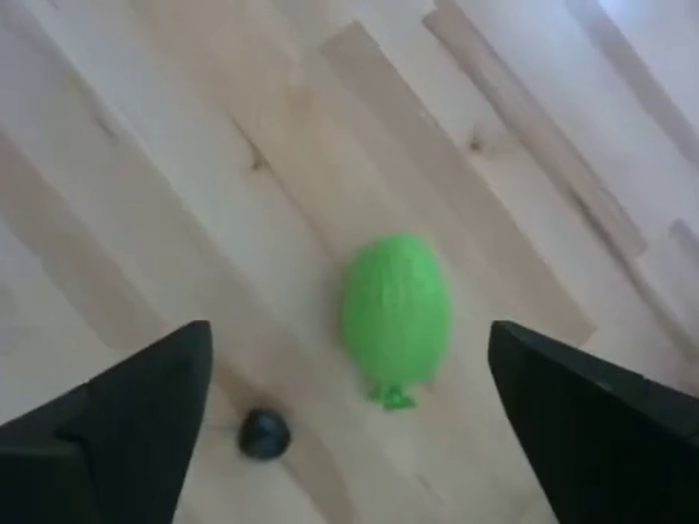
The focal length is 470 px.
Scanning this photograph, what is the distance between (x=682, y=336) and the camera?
29.0 centimetres

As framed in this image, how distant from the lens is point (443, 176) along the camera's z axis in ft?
0.870

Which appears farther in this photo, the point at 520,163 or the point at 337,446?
the point at 520,163

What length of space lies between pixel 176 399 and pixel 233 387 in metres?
0.162

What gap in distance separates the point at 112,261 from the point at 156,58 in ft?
0.342

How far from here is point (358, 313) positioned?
0.219 metres

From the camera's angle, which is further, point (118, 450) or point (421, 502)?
point (421, 502)

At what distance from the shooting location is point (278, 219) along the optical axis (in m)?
0.247

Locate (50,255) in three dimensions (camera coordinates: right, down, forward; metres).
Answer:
(-0.143, -0.003, 0.217)

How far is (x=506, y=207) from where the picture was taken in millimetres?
274

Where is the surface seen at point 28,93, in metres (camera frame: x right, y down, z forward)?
(-0.155, -0.081, 0.218)

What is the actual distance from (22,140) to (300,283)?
0.498ft

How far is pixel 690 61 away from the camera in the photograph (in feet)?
0.989

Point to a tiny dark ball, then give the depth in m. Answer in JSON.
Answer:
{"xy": [265, 431], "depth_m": 0.217}

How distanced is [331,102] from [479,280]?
0.127 meters

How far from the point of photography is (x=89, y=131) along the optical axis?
22.3cm

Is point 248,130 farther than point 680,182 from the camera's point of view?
No

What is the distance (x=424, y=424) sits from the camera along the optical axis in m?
0.257
